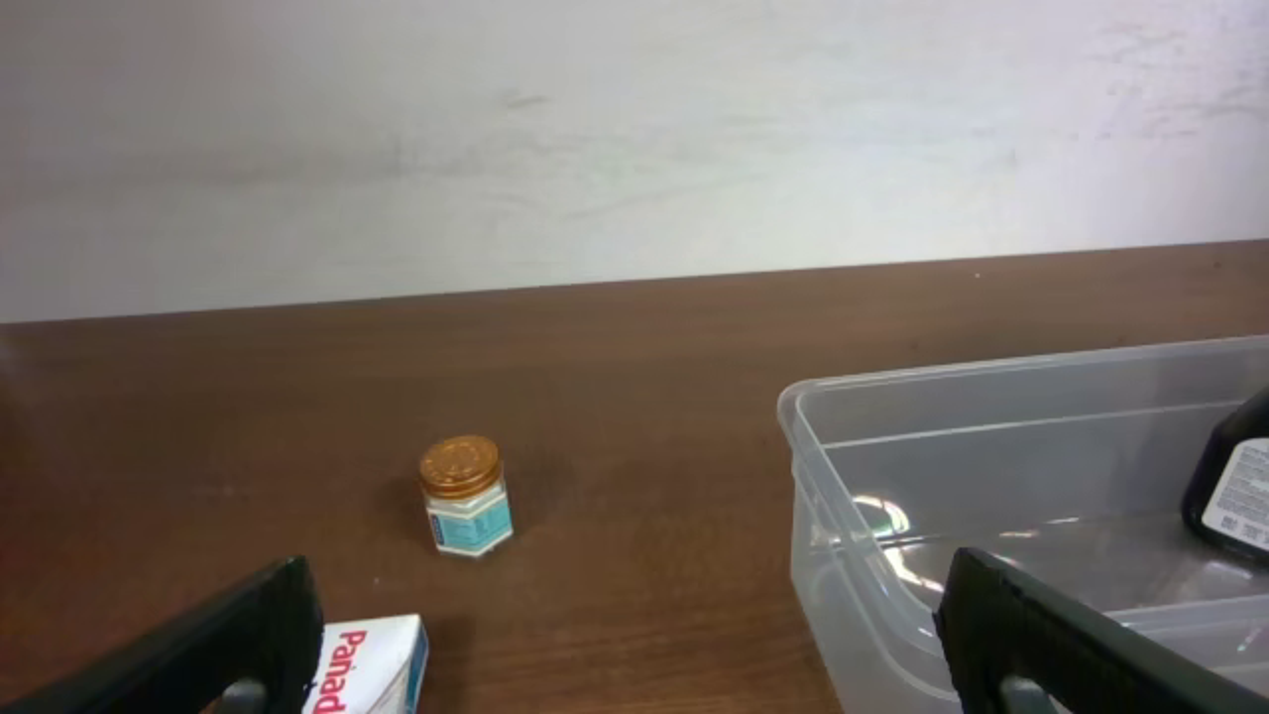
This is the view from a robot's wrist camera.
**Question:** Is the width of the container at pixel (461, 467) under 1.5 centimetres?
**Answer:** No

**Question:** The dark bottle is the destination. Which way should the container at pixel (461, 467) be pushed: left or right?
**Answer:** Right

